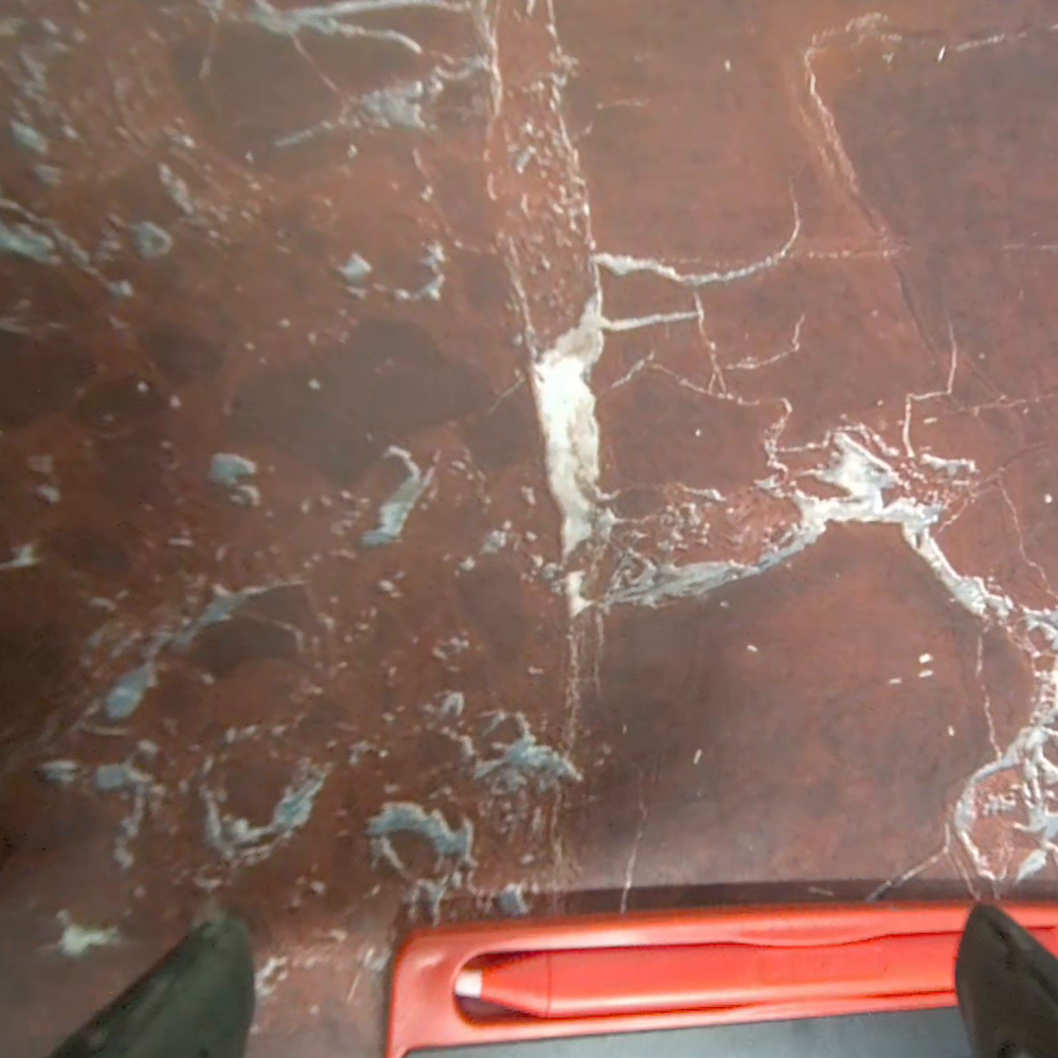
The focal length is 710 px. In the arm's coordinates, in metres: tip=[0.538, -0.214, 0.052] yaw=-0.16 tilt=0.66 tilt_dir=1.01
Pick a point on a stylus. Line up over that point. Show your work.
Stylus: pixel (700, 975)
Where the gripper would land: (557, 872)
Gap right in the image ≈ 0.025 m
Gap up in the image ≈ -0.017 m
Image right, in the arm's axes = (cos(yaw), sin(yaw)) = (cos(-0.16), sin(-0.16)) = (0.987, -0.159)
Image up, in the arm's axes = (-sin(yaw), cos(yaw)) = (0.159, 0.987)
Move = gap right · image right + gap up · image up = 0.025 · (0.987, -0.159) + (-0.017) · (0.159, 0.987) = (0.022, -0.021) m
New position = tip + move = (0.538, -0.214) + (0.022, -0.021) = (0.560, -0.235) m
Length of the move = √(0.022² + (-0.021)²) = 0.030 m
Lined up to begin with (within 0.02 m)? 0.030 ≥ 0.02, so no
